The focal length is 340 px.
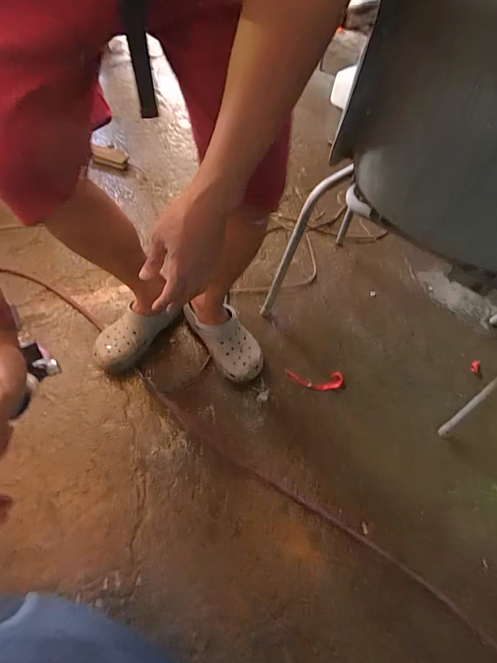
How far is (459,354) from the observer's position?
943mm

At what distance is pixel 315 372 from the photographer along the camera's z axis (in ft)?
2.902

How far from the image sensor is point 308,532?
68.9 centimetres

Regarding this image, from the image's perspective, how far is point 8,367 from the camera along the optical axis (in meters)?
0.249

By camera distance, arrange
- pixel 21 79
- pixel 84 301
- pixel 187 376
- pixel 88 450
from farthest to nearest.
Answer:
pixel 84 301 > pixel 187 376 > pixel 88 450 > pixel 21 79

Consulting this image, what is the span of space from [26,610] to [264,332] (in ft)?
2.355

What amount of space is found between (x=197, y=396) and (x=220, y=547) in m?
0.323

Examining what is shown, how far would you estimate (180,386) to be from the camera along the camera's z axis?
33.13 inches

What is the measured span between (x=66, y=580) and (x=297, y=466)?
1.607 ft

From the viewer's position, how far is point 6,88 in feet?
1.248

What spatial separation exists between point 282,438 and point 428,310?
615 millimetres

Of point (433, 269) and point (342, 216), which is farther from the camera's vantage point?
point (342, 216)

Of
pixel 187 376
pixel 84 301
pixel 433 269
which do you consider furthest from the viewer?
pixel 433 269

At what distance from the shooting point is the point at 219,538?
0.685 metres

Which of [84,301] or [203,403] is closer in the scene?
[203,403]

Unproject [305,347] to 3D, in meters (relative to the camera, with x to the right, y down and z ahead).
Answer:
(0.159, 0.045, 0.939)

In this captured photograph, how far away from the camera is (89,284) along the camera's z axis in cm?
99.4

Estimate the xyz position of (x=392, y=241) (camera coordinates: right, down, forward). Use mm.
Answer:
(476, -297, 1113)

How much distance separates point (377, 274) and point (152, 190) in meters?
0.850

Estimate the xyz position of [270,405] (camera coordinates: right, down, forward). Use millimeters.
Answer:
(54, 184, 829)

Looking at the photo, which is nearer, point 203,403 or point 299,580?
point 299,580

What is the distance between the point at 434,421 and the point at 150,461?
2.258ft

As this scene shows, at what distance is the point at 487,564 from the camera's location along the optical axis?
0.678m
